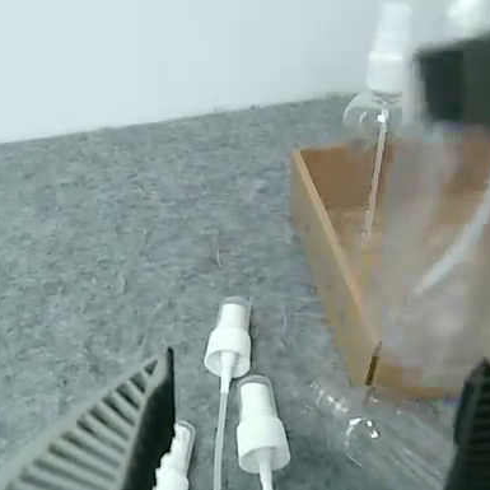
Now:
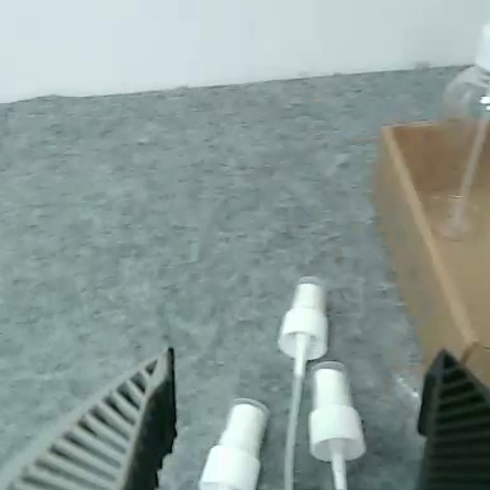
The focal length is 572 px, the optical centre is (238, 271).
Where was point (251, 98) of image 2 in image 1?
[171, 134]
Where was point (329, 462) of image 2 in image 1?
[257, 474]
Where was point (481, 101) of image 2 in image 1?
[377, 120]
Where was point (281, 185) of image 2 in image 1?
[203, 213]
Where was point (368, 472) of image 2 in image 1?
[296, 479]
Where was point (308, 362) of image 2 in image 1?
[234, 379]
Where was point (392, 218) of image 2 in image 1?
[307, 235]
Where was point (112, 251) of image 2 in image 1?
[38, 290]
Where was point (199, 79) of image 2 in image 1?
[120, 120]
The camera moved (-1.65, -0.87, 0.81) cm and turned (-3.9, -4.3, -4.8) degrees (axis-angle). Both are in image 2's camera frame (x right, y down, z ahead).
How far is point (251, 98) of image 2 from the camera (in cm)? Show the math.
Match in image 1: (171, 134)
Lens distortion: small
Without the rotation = (171, 134) rotated by (3.9, 4.3, 4.8) degrees = (227, 90)
Parallax in x = 227 - 251 = -24 px
Pixels from centre = 227 - 238 = -11 px
Depth = (focal length * move right - pixels from centre * move ahead) / parallax = (572 * (-1.65) - (-11) * 0.81) / (-24) = (-943.8 - (-8.91)) / (-24) = -934.89 / (-24) = 39.0 cm
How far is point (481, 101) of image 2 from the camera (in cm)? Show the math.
Match in image 1: (377, 120)
Lens distortion: small
Without the rotation = (377, 120) rotated by (3.9, 4.3, 4.8) degrees = (441, 88)
Parallax in x = 441 - 481 = -40 px
Pixels from centre = 441 - 238 = 203 px
Depth = (focal length * move right - pixels from centre * move ahead) / parallax = (572 * (-1.65) - 203 * 0.81) / (-40) = (-943.8 - 164.43) / (-40) = -1108.23 / (-40) = 27.7 cm
